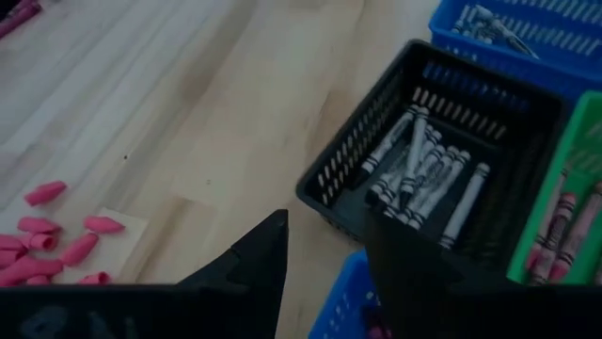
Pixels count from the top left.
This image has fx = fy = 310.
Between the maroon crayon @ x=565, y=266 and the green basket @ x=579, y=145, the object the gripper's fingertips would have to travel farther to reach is the green basket.
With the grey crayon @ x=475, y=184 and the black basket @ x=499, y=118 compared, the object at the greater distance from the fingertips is the black basket.
